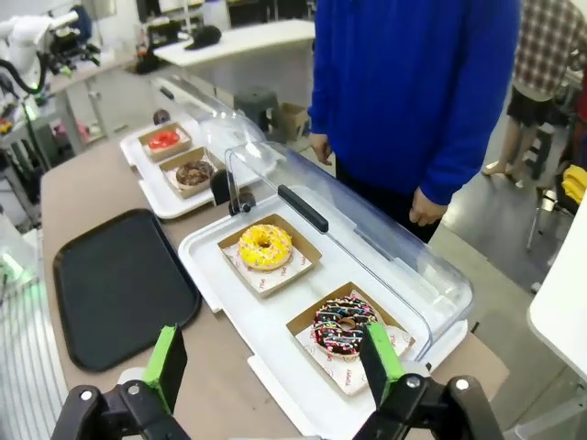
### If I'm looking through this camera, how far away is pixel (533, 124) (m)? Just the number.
1.545

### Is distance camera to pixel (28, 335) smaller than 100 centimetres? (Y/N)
Y

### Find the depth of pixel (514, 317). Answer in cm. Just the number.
127.5

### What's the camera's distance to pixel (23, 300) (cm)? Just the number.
63.0

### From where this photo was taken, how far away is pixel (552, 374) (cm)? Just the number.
102.7

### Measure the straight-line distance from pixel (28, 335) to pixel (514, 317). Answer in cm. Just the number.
178.1

